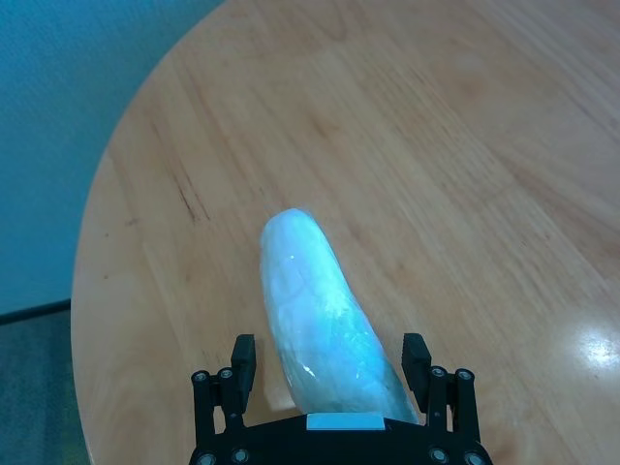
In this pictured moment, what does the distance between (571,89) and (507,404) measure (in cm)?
22.4

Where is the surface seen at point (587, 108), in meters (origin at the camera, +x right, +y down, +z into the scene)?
(0.196, -0.089, 0.261)

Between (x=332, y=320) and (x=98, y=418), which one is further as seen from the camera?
(x=98, y=418)

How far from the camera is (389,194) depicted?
9.46 inches

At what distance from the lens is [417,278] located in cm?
21.7

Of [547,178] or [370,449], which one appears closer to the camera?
[370,449]

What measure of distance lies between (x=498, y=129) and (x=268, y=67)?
6.77 inches

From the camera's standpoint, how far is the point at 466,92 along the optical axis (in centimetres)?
27.2

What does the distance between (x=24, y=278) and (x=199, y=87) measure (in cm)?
73.4

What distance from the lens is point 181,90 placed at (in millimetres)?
282

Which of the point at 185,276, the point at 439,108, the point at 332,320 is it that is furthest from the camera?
the point at 439,108

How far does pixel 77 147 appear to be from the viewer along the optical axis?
50.3 centimetres

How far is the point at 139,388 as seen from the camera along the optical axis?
19.8cm

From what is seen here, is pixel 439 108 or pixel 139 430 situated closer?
pixel 139 430

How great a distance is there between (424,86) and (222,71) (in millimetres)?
152

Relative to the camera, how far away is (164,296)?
0.218m

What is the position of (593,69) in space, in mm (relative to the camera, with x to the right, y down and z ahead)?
(210, -122, 275)

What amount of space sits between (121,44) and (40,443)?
935 mm

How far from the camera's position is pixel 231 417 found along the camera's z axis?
116 millimetres

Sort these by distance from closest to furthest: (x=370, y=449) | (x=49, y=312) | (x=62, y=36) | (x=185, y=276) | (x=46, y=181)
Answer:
1. (x=370, y=449)
2. (x=185, y=276)
3. (x=62, y=36)
4. (x=46, y=181)
5. (x=49, y=312)

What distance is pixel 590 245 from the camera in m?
0.221

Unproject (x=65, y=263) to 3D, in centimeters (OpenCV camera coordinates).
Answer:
(-48.9, 5.6, 76.8)
